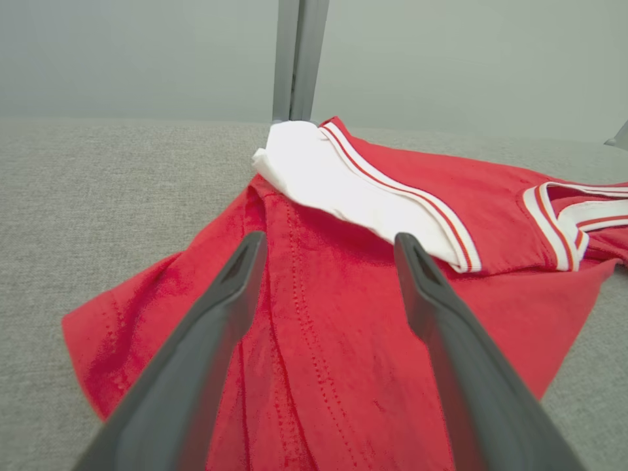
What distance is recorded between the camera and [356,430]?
0.12 meters

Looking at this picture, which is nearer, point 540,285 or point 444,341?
point 444,341

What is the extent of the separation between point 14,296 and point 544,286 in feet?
0.89

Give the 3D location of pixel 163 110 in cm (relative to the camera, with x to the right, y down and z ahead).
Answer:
(-25.6, -21.2, 53.7)

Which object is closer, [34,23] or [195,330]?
[195,330]

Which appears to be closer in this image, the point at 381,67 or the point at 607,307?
the point at 607,307

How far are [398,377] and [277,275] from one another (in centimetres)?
7.2

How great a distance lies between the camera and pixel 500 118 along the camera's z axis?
28.57 inches

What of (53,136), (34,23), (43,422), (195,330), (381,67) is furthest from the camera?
(381,67)

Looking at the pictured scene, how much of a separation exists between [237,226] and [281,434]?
106 mm

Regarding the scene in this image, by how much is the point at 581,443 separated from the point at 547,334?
0.171 ft

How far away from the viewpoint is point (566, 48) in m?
0.64

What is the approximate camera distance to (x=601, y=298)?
0.637ft

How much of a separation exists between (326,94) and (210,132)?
0.37 m

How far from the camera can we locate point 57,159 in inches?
8.36

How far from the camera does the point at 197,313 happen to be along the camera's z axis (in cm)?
7.3

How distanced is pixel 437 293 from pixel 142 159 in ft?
0.73

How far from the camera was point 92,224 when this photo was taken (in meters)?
0.17

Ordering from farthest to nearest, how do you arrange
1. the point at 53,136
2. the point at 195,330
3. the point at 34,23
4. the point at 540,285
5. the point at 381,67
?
1. the point at 381,67
2. the point at 34,23
3. the point at 53,136
4. the point at 540,285
5. the point at 195,330

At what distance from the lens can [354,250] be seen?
0.596ft

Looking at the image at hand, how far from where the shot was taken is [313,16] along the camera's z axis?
49.5cm

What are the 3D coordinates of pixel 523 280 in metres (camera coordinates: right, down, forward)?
(0.122, 0.027, 0.183)

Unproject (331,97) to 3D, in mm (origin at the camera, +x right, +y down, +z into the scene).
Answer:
(33, -261, 593)
